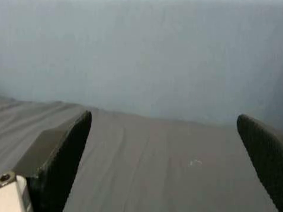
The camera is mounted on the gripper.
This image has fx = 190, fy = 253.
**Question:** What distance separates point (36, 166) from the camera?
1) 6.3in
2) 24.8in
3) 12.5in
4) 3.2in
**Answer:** 4) 3.2in

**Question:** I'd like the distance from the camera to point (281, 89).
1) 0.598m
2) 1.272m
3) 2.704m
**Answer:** 1) 0.598m

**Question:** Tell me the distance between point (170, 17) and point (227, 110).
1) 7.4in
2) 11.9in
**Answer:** 2) 11.9in

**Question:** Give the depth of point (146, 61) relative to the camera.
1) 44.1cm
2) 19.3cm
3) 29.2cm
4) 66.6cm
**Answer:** 4) 66.6cm

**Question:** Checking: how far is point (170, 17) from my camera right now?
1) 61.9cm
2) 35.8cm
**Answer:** 1) 61.9cm

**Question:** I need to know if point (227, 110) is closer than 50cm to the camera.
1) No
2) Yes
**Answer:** 1) No

